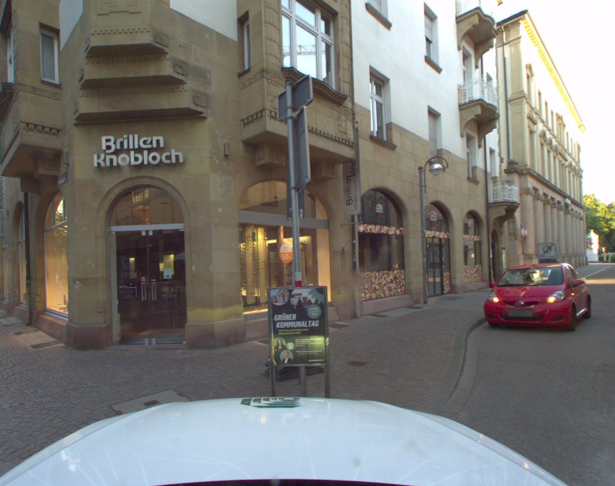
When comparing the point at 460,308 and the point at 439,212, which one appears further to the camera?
the point at 439,212

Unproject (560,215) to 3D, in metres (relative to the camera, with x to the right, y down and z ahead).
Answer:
(23.16, -2.38, 36.53)

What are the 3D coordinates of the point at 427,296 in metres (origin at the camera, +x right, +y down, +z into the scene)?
(4.41, 2.01, 14.00)

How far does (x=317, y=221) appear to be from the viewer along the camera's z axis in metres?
9.21

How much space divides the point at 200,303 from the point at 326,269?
408 cm

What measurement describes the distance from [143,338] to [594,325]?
9869 mm

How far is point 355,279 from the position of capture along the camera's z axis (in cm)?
979

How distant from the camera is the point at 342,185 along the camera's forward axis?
9.66 metres

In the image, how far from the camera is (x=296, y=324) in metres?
4.09

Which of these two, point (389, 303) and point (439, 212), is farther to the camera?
point (439, 212)

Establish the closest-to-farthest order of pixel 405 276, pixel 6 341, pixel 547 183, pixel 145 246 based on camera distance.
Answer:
pixel 6 341, pixel 405 276, pixel 145 246, pixel 547 183

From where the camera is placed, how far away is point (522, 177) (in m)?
26.5

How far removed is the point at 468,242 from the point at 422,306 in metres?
8.66

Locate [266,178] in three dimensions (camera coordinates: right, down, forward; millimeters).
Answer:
(-903, -1363, 7678)

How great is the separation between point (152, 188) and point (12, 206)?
8.19 meters

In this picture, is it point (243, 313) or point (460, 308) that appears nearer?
point (243, 313)

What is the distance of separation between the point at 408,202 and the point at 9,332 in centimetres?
1227

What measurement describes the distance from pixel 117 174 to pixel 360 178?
6.45 metres

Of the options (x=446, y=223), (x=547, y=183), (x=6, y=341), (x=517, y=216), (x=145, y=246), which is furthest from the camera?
(x=547, y=183)

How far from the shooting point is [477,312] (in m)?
10.7

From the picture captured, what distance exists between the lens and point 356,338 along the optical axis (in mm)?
7116

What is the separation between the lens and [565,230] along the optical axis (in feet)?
119

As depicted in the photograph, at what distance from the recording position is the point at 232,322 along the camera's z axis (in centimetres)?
666
